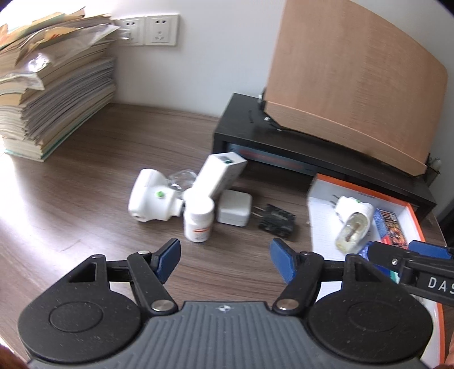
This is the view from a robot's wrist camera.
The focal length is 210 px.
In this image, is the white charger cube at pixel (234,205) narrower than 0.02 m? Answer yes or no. No.
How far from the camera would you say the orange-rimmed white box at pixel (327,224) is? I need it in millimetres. It's 299 mm away.
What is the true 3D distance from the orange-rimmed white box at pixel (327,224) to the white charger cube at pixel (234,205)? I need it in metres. Roughly 0.153 m in a straight line.
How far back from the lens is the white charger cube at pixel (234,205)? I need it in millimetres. It's 270 mm away.
